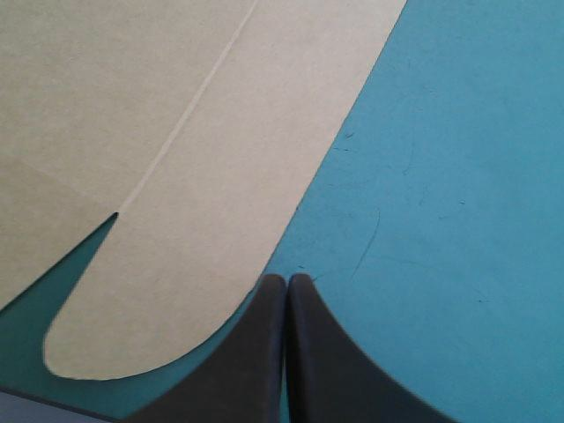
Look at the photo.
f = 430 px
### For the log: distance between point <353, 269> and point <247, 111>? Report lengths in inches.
5.1 in

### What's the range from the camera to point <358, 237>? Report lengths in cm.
28.7 cm

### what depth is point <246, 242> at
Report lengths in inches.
11.1 in

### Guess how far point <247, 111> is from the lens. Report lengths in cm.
30.4 cm

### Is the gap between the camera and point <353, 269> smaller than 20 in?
yes

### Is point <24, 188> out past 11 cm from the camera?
yes

